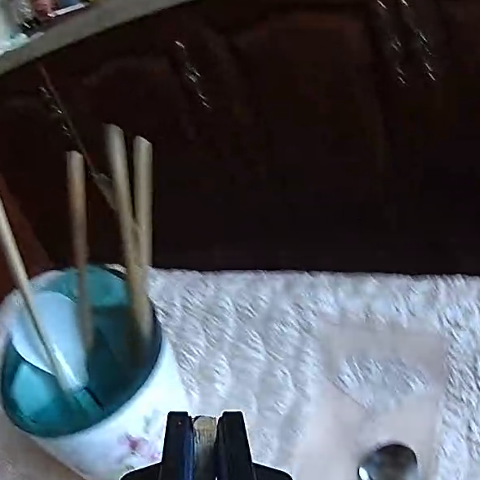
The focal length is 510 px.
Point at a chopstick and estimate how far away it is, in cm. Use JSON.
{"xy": [76, 172], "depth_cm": 33.7}
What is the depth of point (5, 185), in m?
1.450
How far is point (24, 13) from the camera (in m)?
1.284
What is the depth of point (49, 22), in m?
1.213
